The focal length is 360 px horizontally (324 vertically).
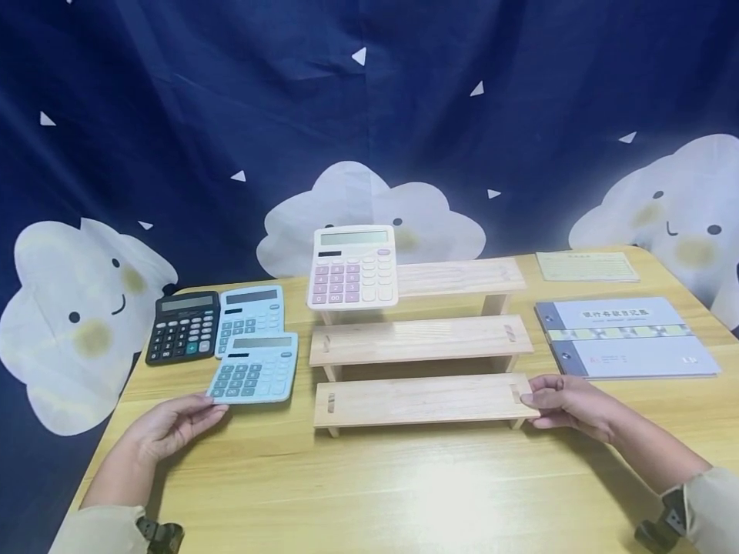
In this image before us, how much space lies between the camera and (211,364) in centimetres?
61.8

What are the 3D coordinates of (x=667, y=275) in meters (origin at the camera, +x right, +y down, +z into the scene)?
(0.555, -0.002, 0.665)

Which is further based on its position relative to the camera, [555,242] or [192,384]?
[555,242]

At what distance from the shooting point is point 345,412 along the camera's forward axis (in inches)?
19.15

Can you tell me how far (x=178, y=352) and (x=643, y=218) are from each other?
36.83 inches

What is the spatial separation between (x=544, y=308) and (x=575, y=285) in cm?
9.7

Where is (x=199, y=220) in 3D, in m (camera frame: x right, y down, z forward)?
(-0.305, -0.112, 0.652)

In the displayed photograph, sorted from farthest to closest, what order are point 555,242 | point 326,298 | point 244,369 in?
point 555,242 > point 244,369 > point 326,298

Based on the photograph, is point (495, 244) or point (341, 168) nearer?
point (341, 168)

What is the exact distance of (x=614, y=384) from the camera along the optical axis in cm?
52.3

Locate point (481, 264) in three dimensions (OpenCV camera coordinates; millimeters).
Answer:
(159, -19, 508)

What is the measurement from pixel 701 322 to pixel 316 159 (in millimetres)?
691

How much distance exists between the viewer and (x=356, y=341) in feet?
1.638

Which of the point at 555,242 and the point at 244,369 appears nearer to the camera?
the point at 244,369

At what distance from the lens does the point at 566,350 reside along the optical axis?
1.860 feet

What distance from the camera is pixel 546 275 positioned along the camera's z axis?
0.707 metres

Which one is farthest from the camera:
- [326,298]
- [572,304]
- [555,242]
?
[555,242]

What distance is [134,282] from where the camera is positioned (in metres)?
0.667

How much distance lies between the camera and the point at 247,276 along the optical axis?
0.764 meters

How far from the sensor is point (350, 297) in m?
0.465

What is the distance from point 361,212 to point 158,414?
18.07 inches

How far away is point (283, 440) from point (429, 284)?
1.062ft

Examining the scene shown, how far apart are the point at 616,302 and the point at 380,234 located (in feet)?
1.461
